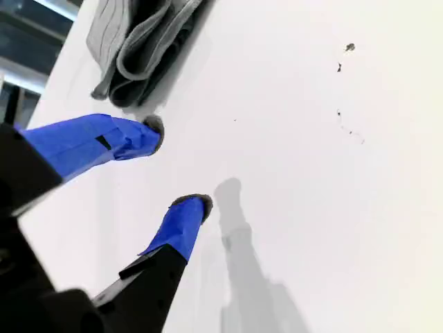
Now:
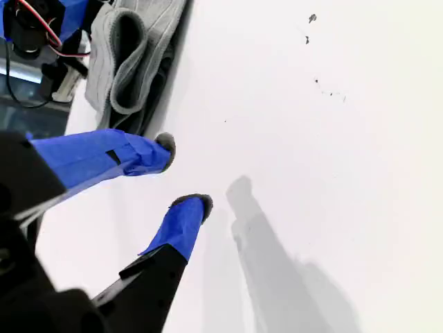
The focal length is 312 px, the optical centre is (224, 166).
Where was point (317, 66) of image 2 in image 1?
[342, 100]
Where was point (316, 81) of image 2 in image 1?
[338, 114]
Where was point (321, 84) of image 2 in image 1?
[343, 117]
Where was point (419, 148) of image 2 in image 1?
[421, 216]
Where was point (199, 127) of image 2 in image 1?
[205, 117]
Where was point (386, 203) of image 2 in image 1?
[376, 256]
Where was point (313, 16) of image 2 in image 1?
[352, 45]
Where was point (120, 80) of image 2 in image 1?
[131, 42]
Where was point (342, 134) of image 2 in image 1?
[350, 176]
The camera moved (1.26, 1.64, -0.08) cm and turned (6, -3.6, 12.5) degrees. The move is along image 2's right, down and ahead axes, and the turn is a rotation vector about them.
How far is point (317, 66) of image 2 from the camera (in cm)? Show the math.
In image 1: (342, 100)
Lens distortion: small
Corrected for the turn = (342, 100) rotated by (-6, 3.6, -12.5) degrees = (348, 106)
Shift in y = 106 - 66 = 40 px
Pixels from centre = 106 - 166 = -60 px
Depth = (focal length * move down - pixels from centre * move ahead) / shift = (312 * 1.64 - (-60) * (-0.08)) / 40 = (511.68 - 4.8) / 40 = 506.88 / 40 = 12.7 cm
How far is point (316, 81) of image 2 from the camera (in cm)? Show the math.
In image 1: (338, 114)
Lens distortion: small
Corrected for the turn = (338, 114) rotated by (-6, 3.6, -12.5) degrees = (348, 120)
Shift in y = 120 - 81 = 39 px
Pixels from centre = 120 - 166 = -46 px
Depth = (focal length * move down - pixels from centre * move ahead) / shift = (312 * 1.64 - (-46) * (-0.08)) / 39 = (511.68 - 3.68) / 39 = 508 / 39 = 13.0 cm
